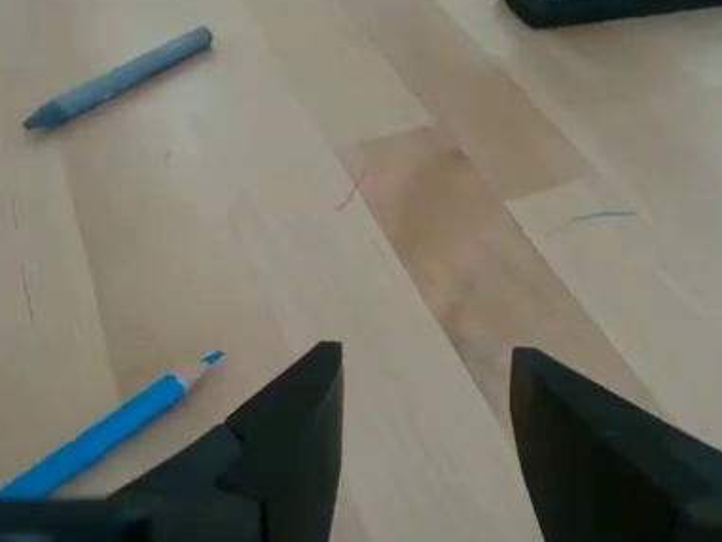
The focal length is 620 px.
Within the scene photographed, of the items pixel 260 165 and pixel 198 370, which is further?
pixel 260 165

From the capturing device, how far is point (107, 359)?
0.17 m

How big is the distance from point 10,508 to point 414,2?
1.033 ft

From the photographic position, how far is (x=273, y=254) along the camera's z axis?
0.652 ft

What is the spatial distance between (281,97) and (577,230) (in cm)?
12.7

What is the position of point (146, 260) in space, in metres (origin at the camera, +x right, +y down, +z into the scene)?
(-0.067, -0.003, 0.193)

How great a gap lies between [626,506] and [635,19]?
0.32 metres

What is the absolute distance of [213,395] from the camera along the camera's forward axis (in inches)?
6.57

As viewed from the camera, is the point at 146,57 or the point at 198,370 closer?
the point at 198,370

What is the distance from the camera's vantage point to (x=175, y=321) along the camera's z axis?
0.18 meters

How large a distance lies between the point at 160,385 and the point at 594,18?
0.909ft

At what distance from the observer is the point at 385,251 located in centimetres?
20.4

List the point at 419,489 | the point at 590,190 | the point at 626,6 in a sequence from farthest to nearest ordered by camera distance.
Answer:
the point at 626,6
the point at 590,190
the point at 419,489

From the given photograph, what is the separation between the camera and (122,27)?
0.893 feet

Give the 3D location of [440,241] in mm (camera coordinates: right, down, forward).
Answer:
(27, -10, 208)

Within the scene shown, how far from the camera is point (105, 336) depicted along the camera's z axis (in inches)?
6.91

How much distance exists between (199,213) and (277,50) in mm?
103

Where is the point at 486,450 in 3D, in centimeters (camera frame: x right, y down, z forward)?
(3.3, 4.8, 16.3)

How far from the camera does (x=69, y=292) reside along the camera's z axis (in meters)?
0.18

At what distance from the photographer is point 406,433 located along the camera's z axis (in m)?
0.17

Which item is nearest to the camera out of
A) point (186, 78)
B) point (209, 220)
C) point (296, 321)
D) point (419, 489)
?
point (419, 489)

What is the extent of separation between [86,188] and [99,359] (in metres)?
0.07

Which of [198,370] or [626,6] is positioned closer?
[198,370]
